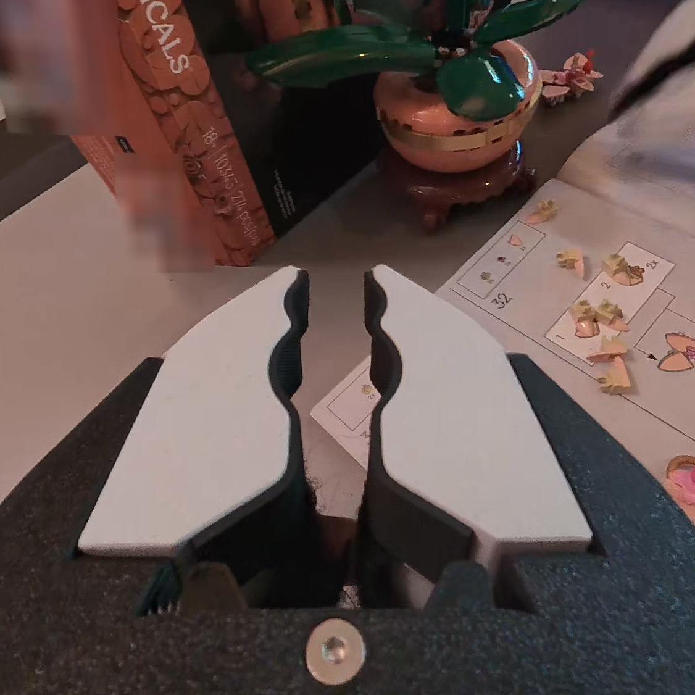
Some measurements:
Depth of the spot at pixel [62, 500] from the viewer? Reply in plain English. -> Approximately 70 mm.
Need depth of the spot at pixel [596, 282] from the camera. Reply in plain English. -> Around 247 mm.
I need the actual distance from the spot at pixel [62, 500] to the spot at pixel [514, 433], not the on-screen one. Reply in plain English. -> Somewhere around 67 mm.
